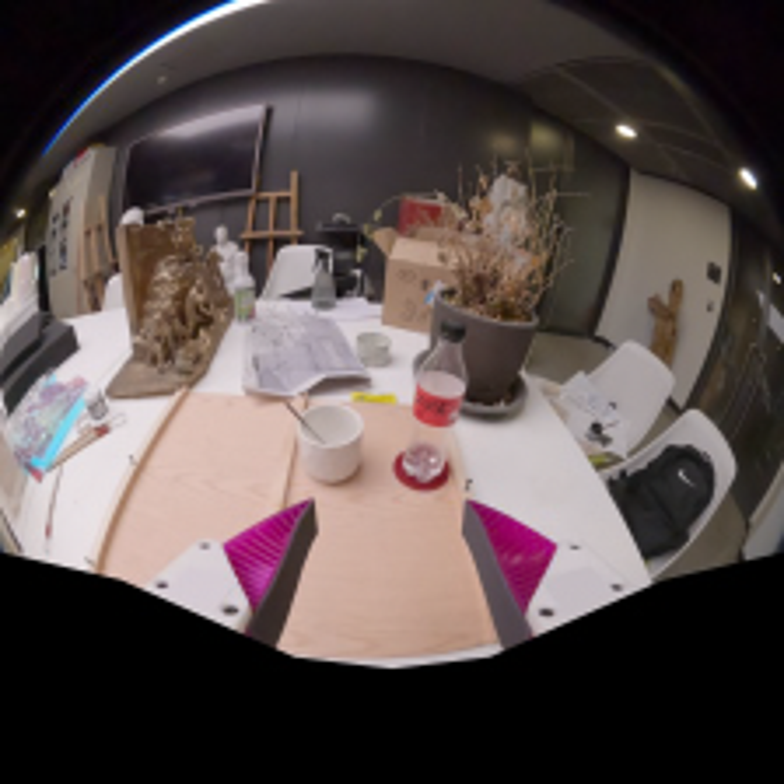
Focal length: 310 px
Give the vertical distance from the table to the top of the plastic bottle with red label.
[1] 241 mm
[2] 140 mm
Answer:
1
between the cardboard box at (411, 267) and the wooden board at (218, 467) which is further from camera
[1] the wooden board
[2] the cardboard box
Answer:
2
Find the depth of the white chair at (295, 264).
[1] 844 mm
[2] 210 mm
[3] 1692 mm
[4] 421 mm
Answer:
3
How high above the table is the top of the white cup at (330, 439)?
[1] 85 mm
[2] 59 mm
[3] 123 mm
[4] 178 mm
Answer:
1
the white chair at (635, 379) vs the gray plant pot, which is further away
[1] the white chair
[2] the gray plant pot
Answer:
1
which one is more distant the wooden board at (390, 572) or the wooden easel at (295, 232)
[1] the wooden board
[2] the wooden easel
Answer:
2
